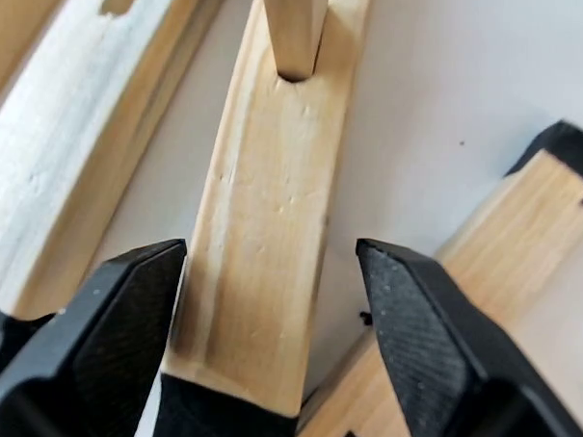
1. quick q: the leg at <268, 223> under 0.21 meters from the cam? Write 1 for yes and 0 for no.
1
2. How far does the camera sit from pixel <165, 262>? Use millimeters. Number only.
82
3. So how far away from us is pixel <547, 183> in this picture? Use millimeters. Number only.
109
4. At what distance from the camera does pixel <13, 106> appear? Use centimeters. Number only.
10.7
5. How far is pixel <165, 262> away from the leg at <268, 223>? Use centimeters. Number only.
3.2
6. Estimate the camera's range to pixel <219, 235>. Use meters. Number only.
0.091
